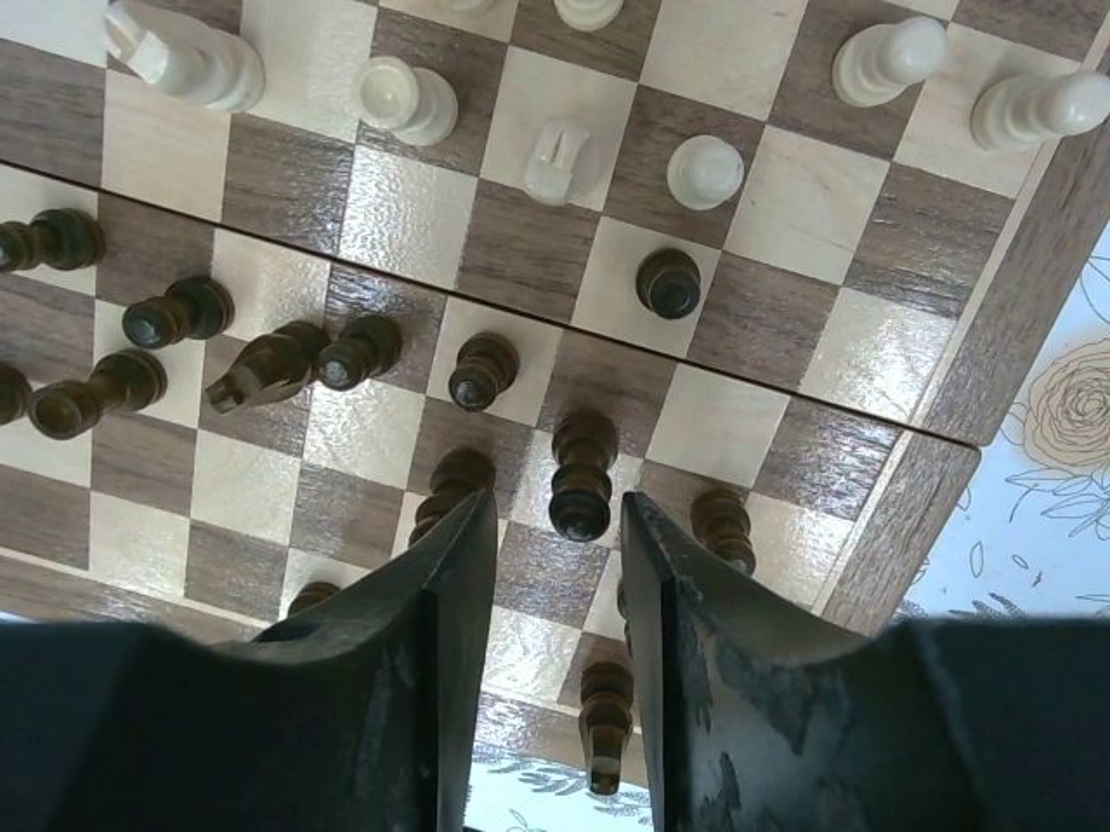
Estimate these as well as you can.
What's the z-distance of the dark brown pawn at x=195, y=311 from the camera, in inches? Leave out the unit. 6.5
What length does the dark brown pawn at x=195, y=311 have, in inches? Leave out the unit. 1.1
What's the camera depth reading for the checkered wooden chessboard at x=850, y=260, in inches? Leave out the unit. 6.4
